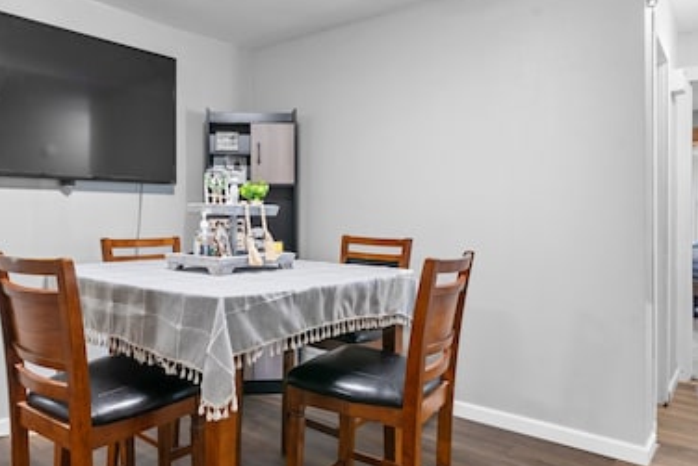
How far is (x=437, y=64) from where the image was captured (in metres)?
3.34

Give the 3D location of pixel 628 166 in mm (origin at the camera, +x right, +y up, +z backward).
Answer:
(1302, 320, -2791)

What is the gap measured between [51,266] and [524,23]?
8.77 ft

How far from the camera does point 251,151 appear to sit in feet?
12.4

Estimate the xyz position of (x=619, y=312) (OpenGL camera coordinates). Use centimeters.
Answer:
(128, -38, -285)

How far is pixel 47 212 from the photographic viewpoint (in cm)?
291

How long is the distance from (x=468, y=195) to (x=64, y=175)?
2.25m

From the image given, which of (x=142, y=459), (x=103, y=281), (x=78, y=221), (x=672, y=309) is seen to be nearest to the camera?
(x=103, y=281)

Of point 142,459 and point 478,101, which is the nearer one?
point 142,459

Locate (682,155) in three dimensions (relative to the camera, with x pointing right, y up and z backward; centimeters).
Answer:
(221, 53, -401)

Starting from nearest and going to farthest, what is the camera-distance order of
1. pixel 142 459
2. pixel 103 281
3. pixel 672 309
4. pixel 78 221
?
1. pixel 103 281
2. pixel 142 459
3. pixel 78 221
4. pixel 672 309

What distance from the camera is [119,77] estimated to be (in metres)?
3.16

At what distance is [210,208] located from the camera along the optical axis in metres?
1.97

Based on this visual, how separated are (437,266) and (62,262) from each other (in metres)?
0.99

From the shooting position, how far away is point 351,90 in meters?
3.70

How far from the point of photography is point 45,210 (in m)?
2.90

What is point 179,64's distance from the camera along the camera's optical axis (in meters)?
3.69

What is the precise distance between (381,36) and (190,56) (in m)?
1.32

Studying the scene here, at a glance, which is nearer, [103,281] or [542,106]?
[103,281]

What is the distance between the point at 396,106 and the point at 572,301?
1.50 meters

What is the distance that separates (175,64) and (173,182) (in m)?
0.78

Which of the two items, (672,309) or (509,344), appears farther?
(672,309)

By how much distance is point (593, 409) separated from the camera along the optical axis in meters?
2.91
